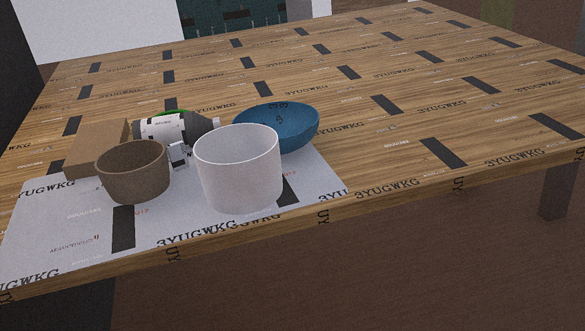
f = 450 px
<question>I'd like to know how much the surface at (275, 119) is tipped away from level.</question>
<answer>Around 48°.</answer>
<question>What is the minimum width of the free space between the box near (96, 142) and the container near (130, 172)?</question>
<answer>Around 3 cm.</answer>
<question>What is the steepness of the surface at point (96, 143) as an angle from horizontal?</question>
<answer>Around 0°.</answer>
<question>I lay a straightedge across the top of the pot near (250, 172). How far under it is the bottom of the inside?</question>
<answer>Around 9 cm.</answer>
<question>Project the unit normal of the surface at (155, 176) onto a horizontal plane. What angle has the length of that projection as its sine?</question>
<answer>Around 85°.</answer>
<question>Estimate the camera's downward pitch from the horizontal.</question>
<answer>Around 31°.</answer>
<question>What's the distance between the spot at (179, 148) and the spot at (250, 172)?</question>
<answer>Around 21 cm.</answer>
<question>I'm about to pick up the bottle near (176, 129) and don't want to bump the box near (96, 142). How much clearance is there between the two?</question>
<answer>Around 3 cm.</answer>
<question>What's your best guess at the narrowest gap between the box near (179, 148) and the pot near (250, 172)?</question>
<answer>Around 8 cm.</answer>
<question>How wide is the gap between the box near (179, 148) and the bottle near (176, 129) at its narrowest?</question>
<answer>Around 4 cm.</answer>
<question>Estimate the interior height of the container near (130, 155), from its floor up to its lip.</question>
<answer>Around 6 cm.</answer>
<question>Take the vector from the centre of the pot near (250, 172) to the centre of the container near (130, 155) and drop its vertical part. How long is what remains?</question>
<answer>Around 19 cm.</answer>
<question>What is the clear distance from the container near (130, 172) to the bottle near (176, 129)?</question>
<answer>Around 3 cm.</answer>
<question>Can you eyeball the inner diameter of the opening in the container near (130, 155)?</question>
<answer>Around 10 cm.</answer>
